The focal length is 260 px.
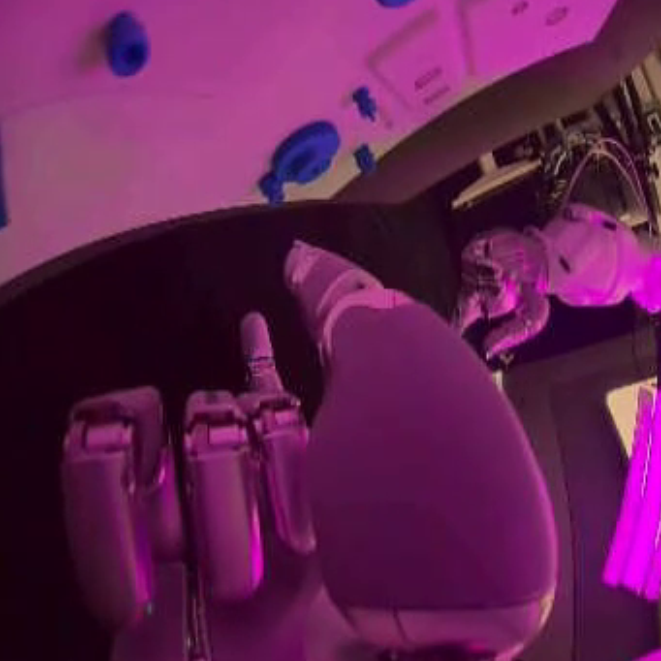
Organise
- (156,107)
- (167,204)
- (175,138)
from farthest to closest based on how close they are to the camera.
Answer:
(167,204) > (175,138) > (156,107)

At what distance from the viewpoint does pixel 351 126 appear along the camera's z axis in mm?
218

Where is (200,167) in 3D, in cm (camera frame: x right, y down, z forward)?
(-8.9, -9.2, 15.8)

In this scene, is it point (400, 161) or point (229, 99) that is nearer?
point (229, 99)

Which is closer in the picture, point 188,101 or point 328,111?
point 188,101

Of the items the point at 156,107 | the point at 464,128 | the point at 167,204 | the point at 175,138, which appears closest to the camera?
the point at 156,107

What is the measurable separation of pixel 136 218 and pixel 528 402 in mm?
2830

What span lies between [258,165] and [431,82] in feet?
0.505

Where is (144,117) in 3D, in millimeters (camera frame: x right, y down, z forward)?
(-86, -83, 92)

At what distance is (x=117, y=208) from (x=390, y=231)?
52.10 inches

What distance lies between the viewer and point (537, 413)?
1916mm

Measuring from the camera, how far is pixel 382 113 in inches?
8.50

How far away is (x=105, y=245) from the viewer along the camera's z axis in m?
0.152

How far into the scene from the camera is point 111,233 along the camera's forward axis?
0.147m

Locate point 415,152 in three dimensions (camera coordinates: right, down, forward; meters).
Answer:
(0.128, -0.219, 0.357)

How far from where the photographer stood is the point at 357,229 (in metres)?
1.031

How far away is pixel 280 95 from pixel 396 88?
9.7 cm

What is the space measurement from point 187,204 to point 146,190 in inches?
1.90

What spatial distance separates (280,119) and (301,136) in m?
0.026

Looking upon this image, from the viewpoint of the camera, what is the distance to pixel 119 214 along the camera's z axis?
137 millimetres

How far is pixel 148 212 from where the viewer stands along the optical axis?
160mm

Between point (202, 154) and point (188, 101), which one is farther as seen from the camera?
point (202, 154)

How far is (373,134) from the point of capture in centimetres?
25.0
